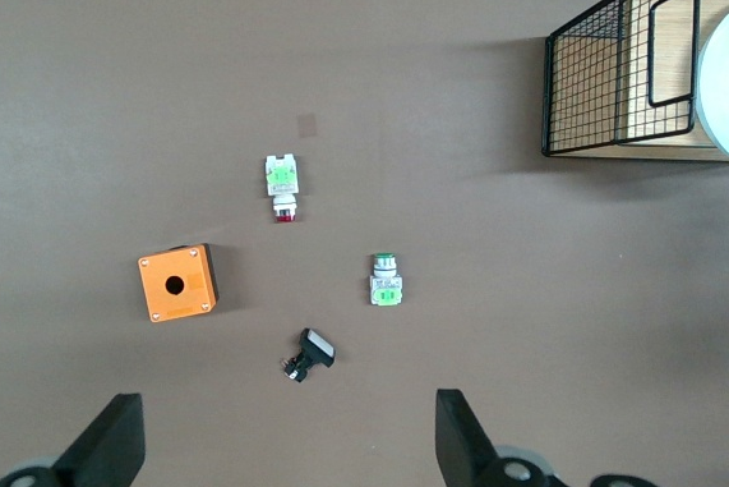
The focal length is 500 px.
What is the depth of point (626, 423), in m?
0.676
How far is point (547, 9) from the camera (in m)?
0.643
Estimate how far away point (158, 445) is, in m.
0.645
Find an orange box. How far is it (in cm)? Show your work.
Location: (176, 276)
Edges: (144, 289), (213, 276)
Size in the image = sqrt((213 - 144)^2 + (289 - 276)^2) = 70 px
Physical size: about 8.0 cm
Depth = focal length * physical size / size in the image = 500 * 8.0 / 70 = 57.1 cm
